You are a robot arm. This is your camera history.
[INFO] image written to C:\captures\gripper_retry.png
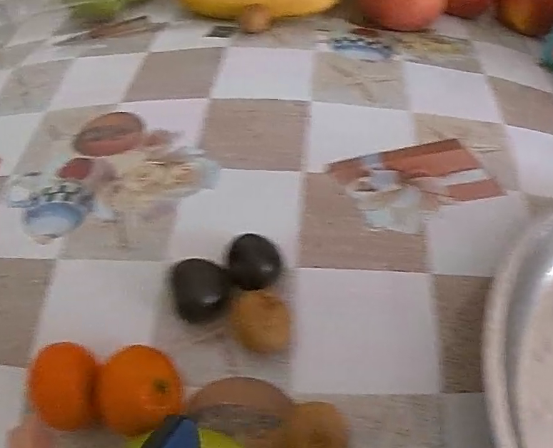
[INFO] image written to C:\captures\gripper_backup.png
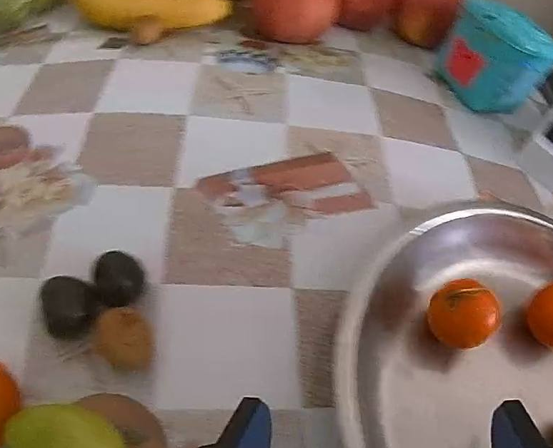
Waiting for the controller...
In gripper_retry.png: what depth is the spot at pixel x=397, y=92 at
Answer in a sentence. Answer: The spot at pixel x=397, y=92 sits about 0.288 meters away.
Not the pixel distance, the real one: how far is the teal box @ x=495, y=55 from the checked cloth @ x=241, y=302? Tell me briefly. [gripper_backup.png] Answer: Close to 0.278 meters.
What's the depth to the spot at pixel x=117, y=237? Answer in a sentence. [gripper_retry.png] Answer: The camera is 0.226 meters from the spot at pixel x=117, y=237.
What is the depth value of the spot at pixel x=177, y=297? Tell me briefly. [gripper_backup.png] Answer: Approximately 0.207 meters.
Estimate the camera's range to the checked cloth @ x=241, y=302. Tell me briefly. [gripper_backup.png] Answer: Close to 0.211 meters.
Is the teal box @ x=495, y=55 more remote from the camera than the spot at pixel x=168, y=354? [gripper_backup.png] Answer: yes
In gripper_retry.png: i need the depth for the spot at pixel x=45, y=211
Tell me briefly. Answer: 0.240 meters from the camera.
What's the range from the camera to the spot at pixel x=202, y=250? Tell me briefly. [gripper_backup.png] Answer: Looks like 0.225 meters.
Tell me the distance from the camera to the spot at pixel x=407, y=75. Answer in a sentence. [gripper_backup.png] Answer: That's 0.363 meters.
